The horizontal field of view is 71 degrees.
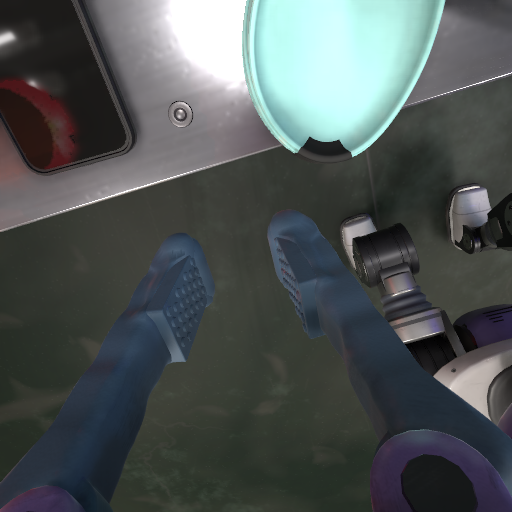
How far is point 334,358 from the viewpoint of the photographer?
1.398m

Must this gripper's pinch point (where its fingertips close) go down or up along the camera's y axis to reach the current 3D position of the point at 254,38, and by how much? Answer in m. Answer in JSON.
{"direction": "up", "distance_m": 0.118}

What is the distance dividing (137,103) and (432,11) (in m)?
0.181

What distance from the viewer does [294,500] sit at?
1837 millimetres

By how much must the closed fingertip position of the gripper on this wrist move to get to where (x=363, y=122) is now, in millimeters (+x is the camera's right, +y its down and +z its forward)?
(72, -82, 83)

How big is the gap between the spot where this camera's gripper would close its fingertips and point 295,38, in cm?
14.3

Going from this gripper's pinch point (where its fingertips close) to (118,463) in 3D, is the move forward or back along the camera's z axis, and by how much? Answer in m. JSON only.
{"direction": "back", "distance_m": 0.055}

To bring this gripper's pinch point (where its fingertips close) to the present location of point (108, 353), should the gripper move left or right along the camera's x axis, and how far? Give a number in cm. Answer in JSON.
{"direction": "left", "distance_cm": 3.2}

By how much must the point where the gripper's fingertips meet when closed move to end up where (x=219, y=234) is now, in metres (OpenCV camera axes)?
(-0.112, -0.069, 1.017)

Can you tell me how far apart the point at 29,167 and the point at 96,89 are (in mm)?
73

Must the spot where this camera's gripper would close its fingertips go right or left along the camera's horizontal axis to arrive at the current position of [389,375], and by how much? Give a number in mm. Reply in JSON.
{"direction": "right", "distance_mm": 32}

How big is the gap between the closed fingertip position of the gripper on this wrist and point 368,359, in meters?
0.072

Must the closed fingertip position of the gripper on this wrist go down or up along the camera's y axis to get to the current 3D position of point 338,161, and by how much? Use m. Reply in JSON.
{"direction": "up", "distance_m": 0.057}

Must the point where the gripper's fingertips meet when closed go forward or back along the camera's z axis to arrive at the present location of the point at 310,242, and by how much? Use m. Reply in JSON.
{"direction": "back", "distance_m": 0.023}

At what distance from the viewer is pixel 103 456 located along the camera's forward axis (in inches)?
3.00

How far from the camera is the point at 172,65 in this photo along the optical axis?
227 millimetres

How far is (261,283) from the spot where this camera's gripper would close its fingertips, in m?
1.107

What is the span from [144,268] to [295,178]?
1.910 ft

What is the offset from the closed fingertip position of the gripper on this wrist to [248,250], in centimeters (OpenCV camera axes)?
(-1.9, -1.8, 104.4)

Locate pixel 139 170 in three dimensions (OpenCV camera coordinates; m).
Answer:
(-0.084, -0.061, 0.257)
